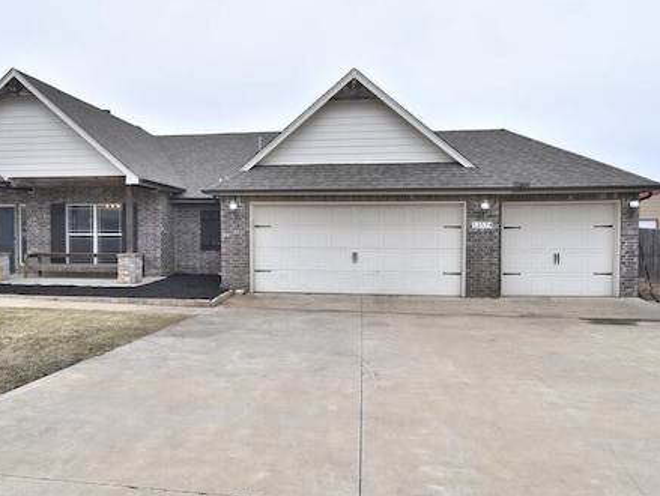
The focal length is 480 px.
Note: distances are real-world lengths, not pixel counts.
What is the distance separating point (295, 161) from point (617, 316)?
8.46m

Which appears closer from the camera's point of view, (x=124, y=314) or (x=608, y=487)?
(x=608, y=487)

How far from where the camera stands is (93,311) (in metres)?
9.79

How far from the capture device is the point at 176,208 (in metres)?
16.3

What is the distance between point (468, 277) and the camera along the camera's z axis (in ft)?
41.8

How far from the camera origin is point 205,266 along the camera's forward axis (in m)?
16.5

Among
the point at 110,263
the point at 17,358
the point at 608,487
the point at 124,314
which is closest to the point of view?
the point at 608,487

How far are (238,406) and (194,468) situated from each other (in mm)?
1261

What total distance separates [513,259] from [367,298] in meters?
4.02

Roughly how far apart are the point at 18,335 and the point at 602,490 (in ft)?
26.2

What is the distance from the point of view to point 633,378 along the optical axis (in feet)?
20.7

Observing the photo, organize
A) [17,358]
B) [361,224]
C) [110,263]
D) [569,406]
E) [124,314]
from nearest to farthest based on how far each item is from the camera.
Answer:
[569,406], [17,358], [124,314], [361,224], [110,263]

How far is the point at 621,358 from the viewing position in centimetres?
730

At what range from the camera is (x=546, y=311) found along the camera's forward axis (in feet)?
36.6

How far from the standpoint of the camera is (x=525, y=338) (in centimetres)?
837

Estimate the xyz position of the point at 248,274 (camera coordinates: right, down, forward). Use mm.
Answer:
(-2233, 705, 12842)

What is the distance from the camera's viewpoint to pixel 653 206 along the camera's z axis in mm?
34822

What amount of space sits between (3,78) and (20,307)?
24.7 feet

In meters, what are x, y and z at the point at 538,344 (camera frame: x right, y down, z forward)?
(3.24, 1.51, 7.98)

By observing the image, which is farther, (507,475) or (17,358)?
(17,358)

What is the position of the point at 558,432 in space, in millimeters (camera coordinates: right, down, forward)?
(1969, 1601, 4474)

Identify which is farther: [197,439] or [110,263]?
[110,263]

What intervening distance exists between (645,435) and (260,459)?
11.0ft
